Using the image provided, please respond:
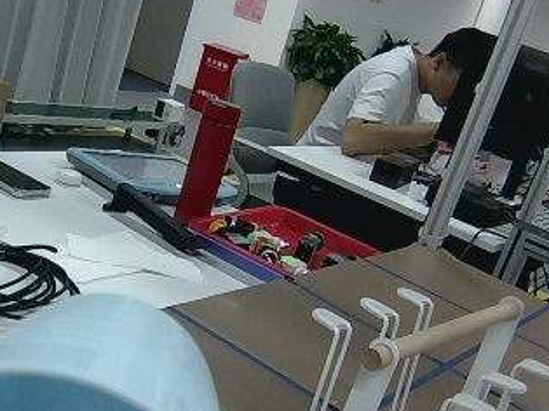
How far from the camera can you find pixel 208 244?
128.1 centimetres

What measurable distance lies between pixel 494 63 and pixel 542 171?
2.164 ft

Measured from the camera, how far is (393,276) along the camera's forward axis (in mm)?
1235

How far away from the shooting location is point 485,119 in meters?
1.37

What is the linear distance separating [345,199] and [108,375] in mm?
2079

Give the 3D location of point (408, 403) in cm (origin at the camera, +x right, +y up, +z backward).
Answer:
(13.7, -20.3, -84.5)

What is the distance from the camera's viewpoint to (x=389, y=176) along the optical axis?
221.7cm

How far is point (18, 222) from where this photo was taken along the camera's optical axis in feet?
3.84

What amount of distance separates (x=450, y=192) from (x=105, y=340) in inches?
50.45

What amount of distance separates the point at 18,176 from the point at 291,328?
64.3 cm

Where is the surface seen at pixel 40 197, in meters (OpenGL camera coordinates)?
(-0.383, 0.013, -1.298)

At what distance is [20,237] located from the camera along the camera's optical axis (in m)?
1.11

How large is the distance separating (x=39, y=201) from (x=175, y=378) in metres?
1.18

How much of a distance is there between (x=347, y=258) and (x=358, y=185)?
749 millimetres

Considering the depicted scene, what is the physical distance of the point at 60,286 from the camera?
1.01m

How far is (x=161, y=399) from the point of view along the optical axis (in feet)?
0.48

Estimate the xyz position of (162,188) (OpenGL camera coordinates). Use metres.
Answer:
(-0.201, 0.030, -1.448)

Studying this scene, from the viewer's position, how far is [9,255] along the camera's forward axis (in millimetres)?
1024
